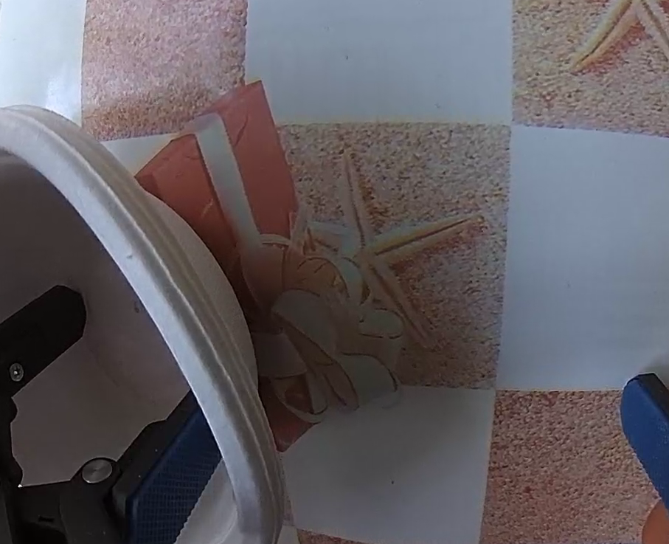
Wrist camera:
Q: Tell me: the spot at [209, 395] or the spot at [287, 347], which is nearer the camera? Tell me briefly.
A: Pretty sure it's the spot at [209, 395].
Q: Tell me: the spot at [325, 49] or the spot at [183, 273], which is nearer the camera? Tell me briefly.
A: Pretty sure it's the spot at [183, 273].
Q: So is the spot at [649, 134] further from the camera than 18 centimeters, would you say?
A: no
